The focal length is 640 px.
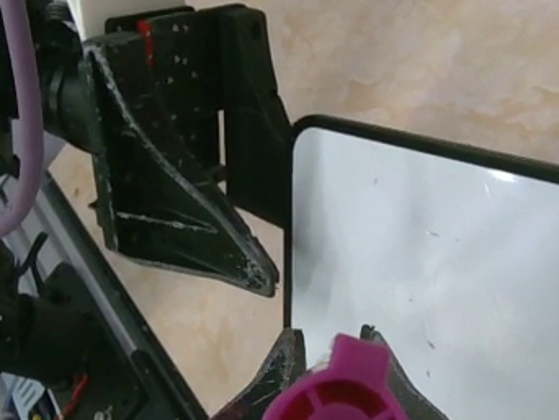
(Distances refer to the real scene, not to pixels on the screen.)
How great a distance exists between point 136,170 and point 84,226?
38.3 centimetres

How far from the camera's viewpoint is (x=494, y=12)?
17.28 inches

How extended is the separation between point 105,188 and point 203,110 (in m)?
0.061

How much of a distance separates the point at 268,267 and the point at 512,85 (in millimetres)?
227

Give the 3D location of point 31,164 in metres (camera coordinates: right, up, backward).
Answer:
(-0.102, 0.018, -0.280)

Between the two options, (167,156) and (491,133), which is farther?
(491,133)

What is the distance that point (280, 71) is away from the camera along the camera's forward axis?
0.560 m

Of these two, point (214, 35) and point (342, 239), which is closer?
point (342, 239)

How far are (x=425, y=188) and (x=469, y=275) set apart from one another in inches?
1.43

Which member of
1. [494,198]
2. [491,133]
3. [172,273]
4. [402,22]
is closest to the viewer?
[494,198]

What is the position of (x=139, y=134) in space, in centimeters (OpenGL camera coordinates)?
(-5.6, 3.0, -27.1)

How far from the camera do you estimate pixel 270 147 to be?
0.316 meters

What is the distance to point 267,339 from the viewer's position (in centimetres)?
43.9

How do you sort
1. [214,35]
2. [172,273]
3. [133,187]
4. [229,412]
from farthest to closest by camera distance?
[172,273]
[214,35]
[133,187]
[229,412]

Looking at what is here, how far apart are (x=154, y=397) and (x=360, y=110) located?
26.1 centimetres

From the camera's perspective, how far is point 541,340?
0.690 ft

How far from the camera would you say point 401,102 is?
0.457m

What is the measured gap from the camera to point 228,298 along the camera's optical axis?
0.479 meters

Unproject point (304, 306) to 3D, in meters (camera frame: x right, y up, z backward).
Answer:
(0.013, -0.047, -0.310)

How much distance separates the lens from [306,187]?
0.292m

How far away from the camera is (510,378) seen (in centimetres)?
22.3

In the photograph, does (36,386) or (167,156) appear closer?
(167,156)

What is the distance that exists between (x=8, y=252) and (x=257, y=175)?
261 millimetres
